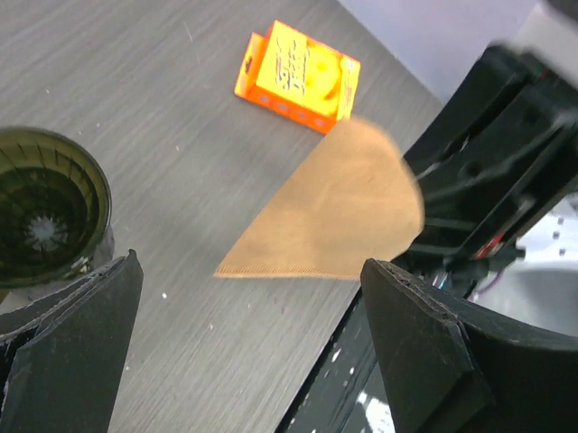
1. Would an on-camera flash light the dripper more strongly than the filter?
no
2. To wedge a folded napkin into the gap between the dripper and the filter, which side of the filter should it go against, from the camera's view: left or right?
left
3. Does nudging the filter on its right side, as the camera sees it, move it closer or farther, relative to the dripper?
closer
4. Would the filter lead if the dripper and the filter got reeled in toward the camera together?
yes
